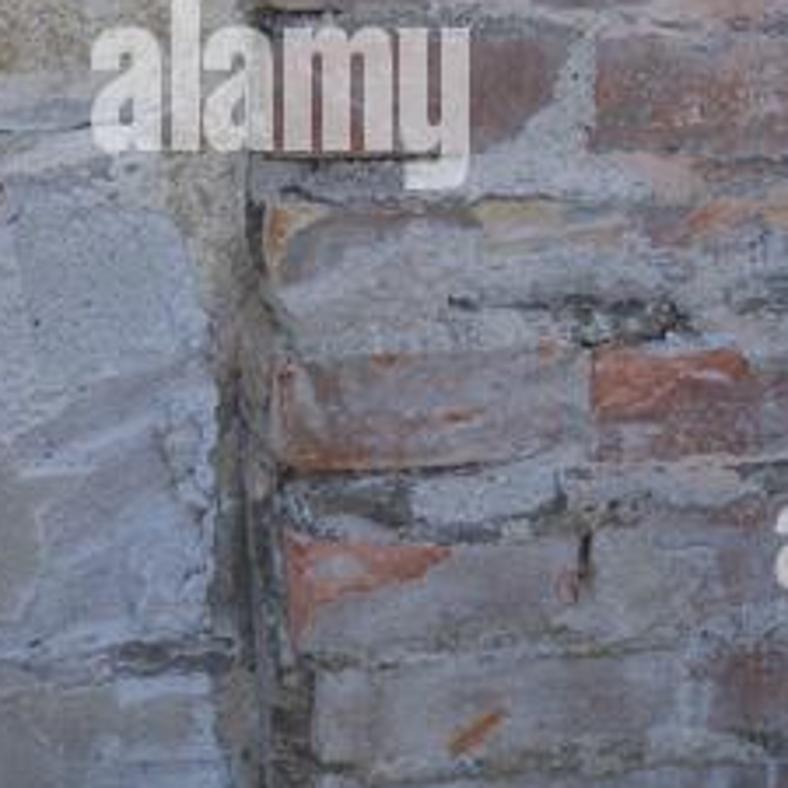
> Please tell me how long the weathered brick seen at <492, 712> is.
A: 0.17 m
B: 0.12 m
A
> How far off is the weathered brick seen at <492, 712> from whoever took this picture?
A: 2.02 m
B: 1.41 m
B
